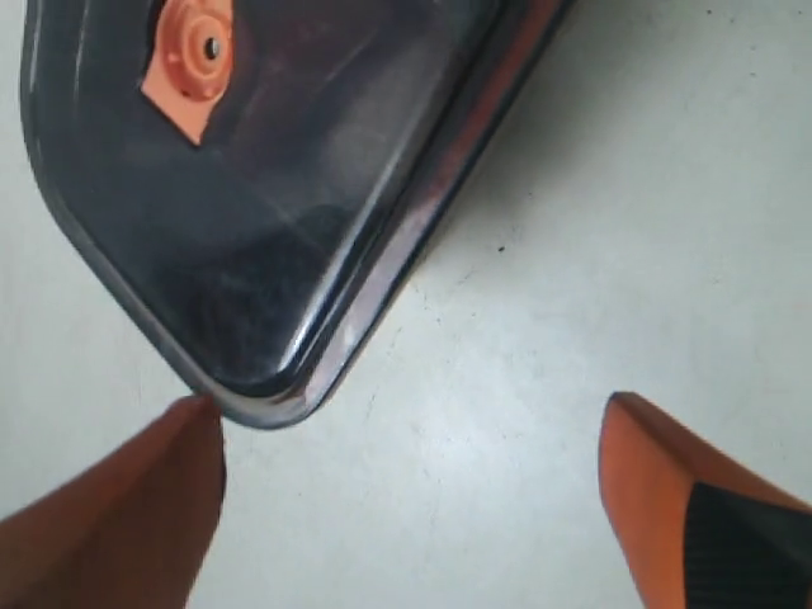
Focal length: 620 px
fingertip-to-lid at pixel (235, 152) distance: 0.088 m
